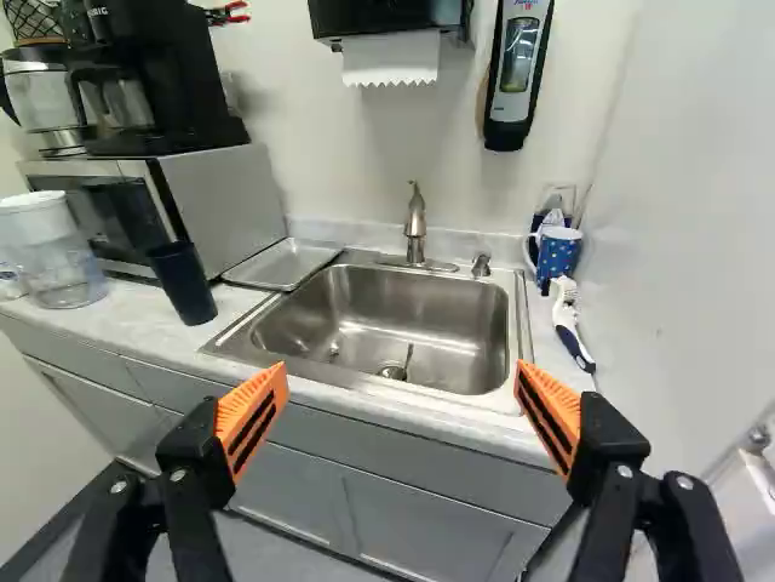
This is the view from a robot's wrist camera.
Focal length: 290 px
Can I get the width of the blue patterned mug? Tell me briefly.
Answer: Something like 140 millimeters.
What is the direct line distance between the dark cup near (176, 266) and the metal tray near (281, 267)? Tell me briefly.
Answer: They're about 327 millimeters apart.
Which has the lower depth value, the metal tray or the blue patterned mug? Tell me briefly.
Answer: That's the blue patterned mug.
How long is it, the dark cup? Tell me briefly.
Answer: I make the dark cup about 178 millimeters.
